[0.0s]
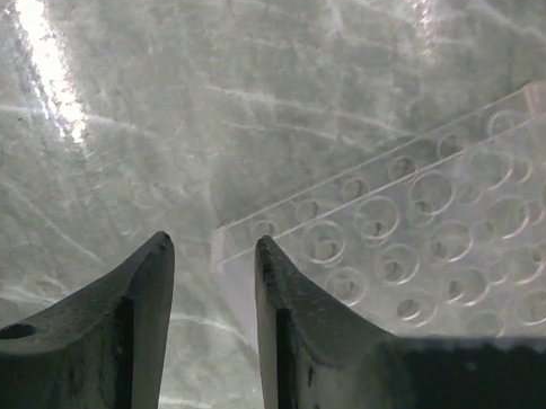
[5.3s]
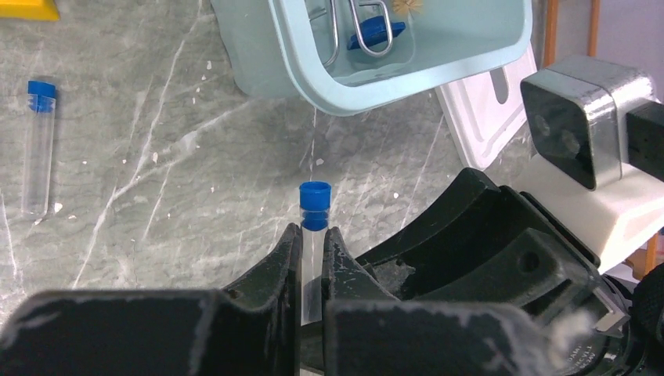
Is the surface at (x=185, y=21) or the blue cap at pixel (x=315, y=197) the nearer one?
blue cap at pixel (x=315, y=197)
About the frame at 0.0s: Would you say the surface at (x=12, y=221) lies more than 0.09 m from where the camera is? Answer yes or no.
yes
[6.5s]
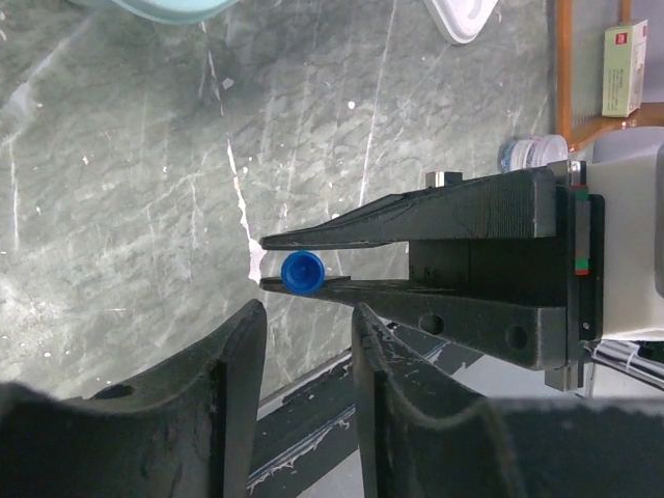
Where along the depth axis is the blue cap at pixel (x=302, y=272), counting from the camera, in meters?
0.140
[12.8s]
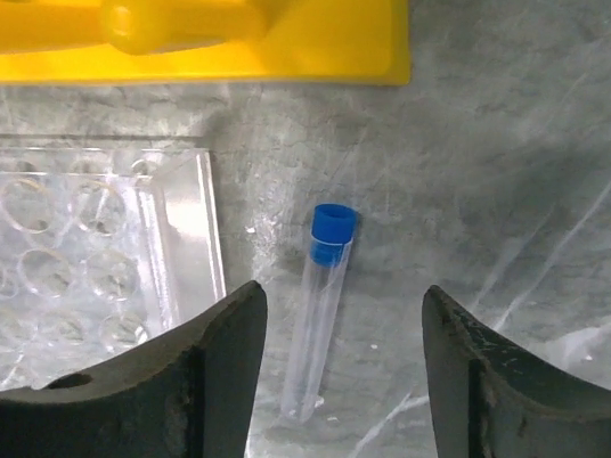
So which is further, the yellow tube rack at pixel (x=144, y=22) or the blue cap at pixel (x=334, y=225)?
blue cap
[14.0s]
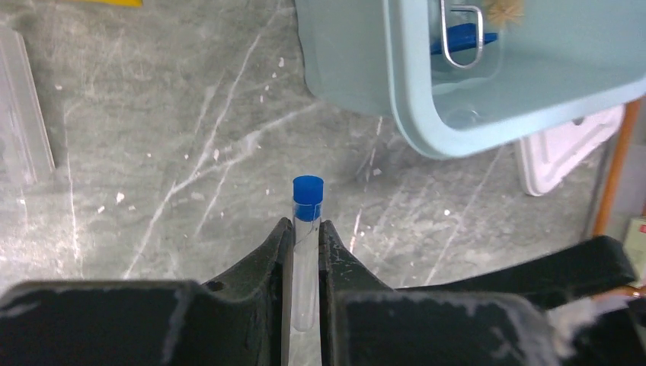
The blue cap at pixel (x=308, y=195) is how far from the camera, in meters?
0.134
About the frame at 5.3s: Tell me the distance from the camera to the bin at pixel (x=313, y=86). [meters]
0.153
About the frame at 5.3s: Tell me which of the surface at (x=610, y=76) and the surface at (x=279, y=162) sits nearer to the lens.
surface at (x=610, y=76)
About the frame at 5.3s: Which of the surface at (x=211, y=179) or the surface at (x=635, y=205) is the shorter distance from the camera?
surface at (x=635, y=205)
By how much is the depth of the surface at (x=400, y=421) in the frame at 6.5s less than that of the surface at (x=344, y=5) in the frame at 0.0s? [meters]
0.106
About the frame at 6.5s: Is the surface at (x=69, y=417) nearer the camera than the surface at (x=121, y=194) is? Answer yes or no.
yes
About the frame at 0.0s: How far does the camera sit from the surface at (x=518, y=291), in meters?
0.209
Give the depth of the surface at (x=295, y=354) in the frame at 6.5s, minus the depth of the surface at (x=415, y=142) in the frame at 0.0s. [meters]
0.211
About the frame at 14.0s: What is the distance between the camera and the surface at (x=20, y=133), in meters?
0.182
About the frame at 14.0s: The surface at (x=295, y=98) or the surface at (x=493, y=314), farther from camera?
surface at (x=295, y=98)
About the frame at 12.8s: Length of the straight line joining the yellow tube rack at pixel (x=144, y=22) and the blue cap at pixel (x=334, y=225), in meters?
0.094
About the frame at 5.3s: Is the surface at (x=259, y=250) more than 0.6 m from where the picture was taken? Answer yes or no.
no
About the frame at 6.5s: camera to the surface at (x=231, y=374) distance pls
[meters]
0.100
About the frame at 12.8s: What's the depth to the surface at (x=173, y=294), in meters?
0.176
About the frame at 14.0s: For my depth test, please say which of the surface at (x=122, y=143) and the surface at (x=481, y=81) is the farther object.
surface at (x=481, y=81)
